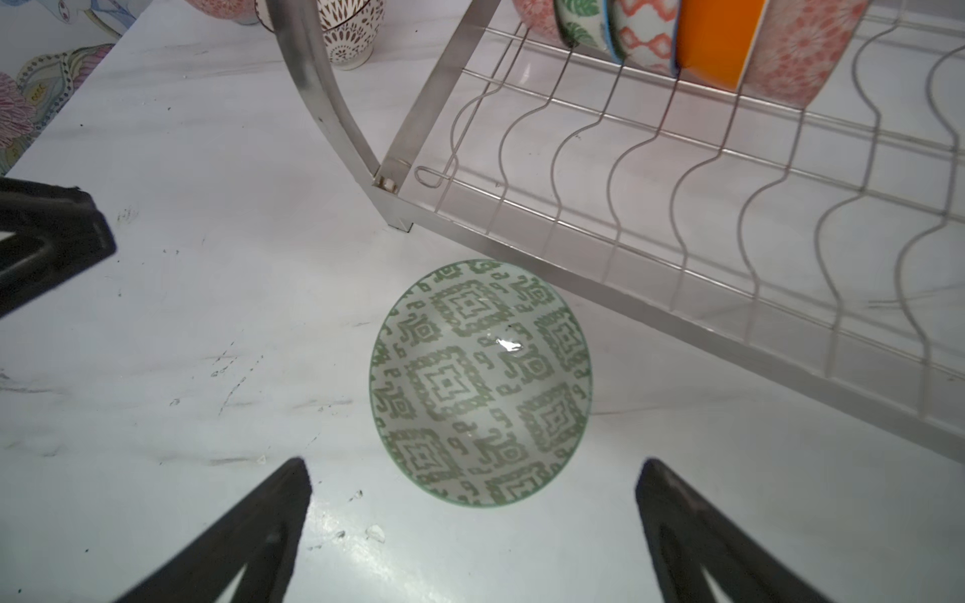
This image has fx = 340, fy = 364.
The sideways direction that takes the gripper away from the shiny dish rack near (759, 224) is left.
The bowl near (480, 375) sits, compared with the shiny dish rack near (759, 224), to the left in the photo.
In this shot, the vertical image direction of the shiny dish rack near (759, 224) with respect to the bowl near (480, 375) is up.
